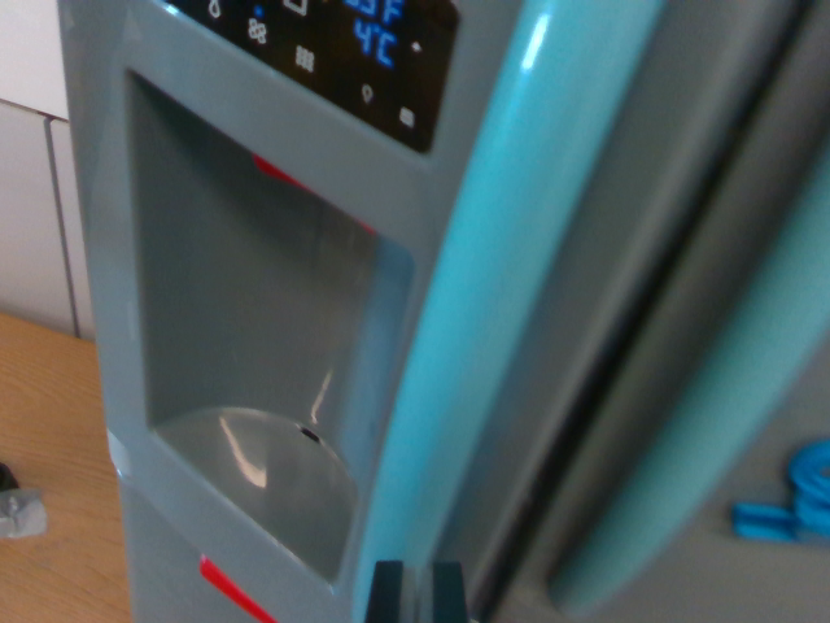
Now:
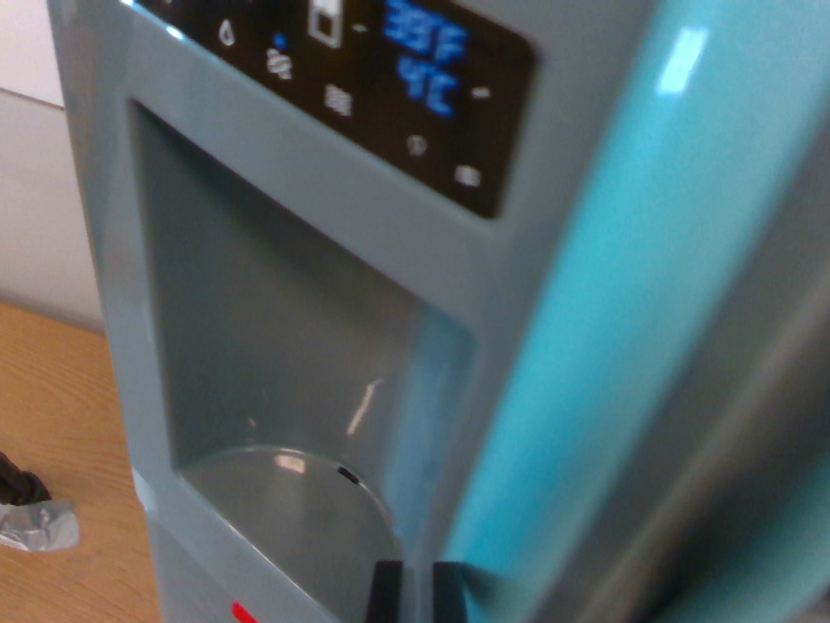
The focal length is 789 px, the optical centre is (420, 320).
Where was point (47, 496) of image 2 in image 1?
[16, 485]
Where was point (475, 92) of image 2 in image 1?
[414, 46]
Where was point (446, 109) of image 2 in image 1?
[390, 62]
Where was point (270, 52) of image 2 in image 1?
[250, 21]
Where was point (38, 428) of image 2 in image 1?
[7, 422]
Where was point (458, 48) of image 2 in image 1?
[397, 11]
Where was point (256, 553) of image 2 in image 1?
[225, 501]
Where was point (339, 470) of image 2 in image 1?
[301, 430]
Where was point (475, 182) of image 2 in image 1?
[411, 122]
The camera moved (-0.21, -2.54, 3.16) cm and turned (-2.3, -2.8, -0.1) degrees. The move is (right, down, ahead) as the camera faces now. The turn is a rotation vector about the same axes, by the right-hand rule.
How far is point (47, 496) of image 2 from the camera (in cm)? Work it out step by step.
Match in image 1: (16, 485)
Lens distortion: small
Corrected for the turn = (16, 485) rotated by (2.3, 2.8, 0.1) degrees = (66, 448)
Disparity in y = 448 - 496 = -48 px
Pixels from centre = 448 - 320 = 128 px
Depth = (focal length × move down - pixels from centre × move ahead) / disparity = (789 × (-2.54) - 128 × 3.16) / (-48) = (-2004.06 - 404.48) / (-48) = -2408.54 / (-48) = 50.2 cm
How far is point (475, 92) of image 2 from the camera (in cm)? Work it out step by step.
Match in image 1: (414, 46)
Lens distortion: small
Corrected for the turn = (414, 46) rotated by (2.3, 2.8, 0.1) degrees = (453, 10)
Disparity in y = 10 - 92 = -82 px
Pixels from centre = 10 - 320 = -310 px
Depth = (focal length × move down - pixels from centre × move ahead) / disparity = (789 × (-2.54) - (-310) × 3.16) / (-82) = (-2004.06 - (-979.6)) / (-82) = -1024.46 / (-82) = 12.5 cm
